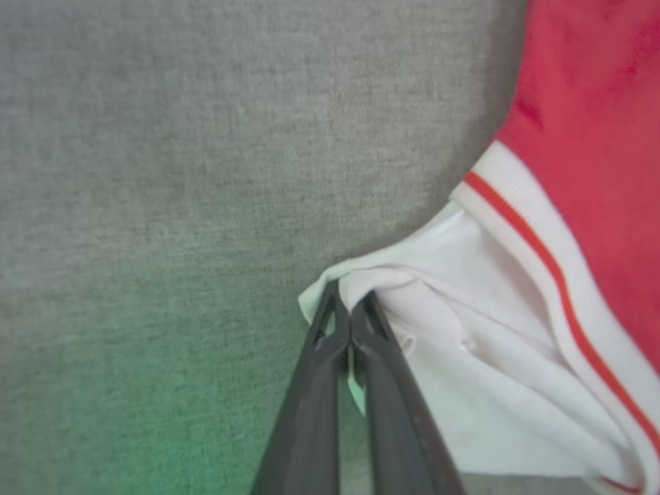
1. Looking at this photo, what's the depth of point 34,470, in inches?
3.4 inches.
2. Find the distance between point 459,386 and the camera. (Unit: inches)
3.9 inches.
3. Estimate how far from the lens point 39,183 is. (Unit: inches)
3.4 inches.
